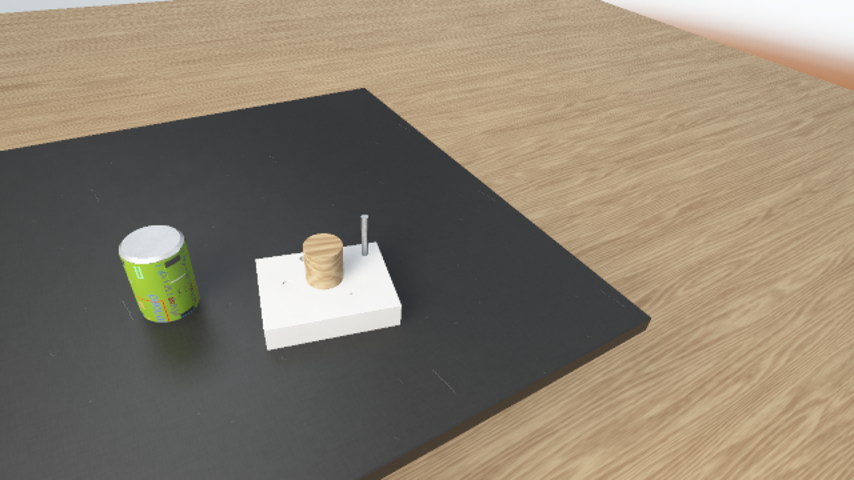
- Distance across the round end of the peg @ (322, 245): 5 centimetres
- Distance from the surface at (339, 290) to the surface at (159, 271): 22 centimetres
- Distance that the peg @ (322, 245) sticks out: 6 centimetres
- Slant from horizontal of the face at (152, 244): 0 degrees
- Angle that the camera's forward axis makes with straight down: 52 degrees
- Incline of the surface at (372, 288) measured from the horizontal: 0 degrees
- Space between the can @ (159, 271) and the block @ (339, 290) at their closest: 8 centimetres
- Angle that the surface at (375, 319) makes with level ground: 90 degrees
